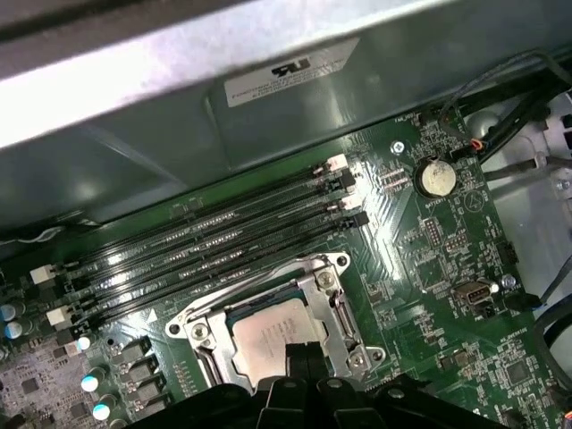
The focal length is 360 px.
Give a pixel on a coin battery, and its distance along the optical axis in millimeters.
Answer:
[435, 177], 192 millimeters

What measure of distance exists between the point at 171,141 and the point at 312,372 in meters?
0.092

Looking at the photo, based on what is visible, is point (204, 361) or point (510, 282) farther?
point (510, 282)

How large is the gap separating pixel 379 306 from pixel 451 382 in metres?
0.062

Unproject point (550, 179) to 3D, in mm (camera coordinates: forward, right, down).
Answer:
(222, 169, -25)

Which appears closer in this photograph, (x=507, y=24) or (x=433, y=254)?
(x=507, y=24)

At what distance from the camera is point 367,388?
0.634 feet

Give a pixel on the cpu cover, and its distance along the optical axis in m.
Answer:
(326, 305), 0.184 m

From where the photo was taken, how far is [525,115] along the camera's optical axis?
0.690ft

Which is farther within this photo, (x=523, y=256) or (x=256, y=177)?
(x=523, y=256)

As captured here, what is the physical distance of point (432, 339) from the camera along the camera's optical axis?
0.645 ft

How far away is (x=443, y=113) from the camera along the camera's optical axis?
19.4cm

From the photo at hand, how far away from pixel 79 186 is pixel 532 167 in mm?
246

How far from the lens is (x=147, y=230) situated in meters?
0.180

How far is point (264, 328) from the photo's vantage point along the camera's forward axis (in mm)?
179

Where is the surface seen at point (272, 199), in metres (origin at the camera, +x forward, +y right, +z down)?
(0.186, -0.006, -0.010)

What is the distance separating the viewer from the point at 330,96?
0.364ft

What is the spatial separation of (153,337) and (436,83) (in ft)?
0.600

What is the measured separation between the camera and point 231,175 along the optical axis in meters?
0.185
